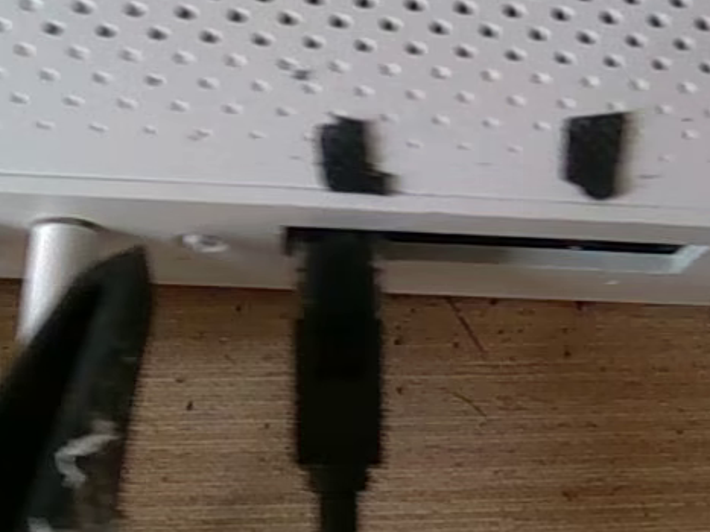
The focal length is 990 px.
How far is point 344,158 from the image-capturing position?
0.12m

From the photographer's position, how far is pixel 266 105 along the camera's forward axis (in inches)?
4.61

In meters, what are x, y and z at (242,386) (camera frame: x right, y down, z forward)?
(-0.017, 0.018, 0.143)

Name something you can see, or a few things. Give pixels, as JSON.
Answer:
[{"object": "cable", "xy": [338, 359]}]

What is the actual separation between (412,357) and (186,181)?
0.159ft

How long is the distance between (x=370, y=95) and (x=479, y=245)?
0.03m

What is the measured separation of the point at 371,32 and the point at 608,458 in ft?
0.23

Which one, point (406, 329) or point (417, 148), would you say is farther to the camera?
point (406, 329)

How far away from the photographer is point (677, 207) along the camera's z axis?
119mm

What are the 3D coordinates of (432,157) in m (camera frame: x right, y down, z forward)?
(0.009, -0.013, 0.117)

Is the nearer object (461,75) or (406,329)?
(461,75)

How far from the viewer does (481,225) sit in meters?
0.12

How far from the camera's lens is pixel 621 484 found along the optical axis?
0.14m

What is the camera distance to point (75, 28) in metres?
0.12

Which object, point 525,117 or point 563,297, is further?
point 563,297

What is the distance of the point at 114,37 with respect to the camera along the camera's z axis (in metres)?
0.12

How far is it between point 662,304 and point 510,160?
48 millimetres

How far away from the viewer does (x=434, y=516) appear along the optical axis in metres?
0.14
